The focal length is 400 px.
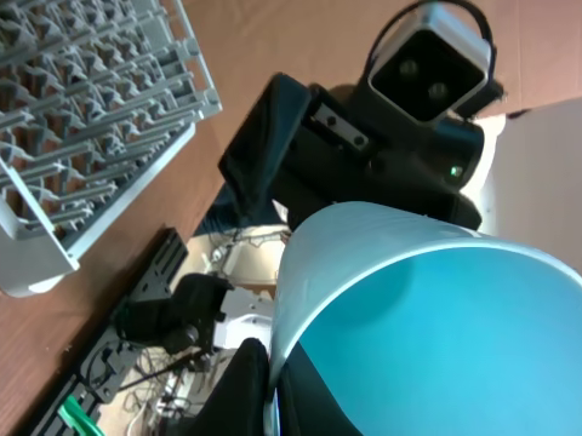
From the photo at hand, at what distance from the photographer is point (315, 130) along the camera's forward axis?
8.96 inches

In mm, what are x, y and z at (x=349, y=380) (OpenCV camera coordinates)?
(19, 54, 132)

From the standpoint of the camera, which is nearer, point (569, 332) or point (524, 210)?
point (569, 332)

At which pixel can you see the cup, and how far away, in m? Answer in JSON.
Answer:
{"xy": [445, 326], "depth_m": 0.131}

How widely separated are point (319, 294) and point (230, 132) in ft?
2.914

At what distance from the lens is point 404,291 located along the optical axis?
0.473 feet

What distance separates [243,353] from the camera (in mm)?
82

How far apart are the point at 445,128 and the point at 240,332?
338 mm

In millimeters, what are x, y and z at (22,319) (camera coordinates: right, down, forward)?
(-288, 109, 401)

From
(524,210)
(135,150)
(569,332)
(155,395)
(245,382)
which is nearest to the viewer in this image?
(245,382)

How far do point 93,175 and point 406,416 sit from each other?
19.77 inches

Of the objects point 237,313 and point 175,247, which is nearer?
point 237,313

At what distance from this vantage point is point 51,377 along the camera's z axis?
16.63 inches

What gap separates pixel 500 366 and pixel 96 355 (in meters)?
0.471

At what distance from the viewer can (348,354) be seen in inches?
5.49

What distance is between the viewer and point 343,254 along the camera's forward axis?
8.8cm

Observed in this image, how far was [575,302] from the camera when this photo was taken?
0.089m

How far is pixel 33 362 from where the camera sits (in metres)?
0.404
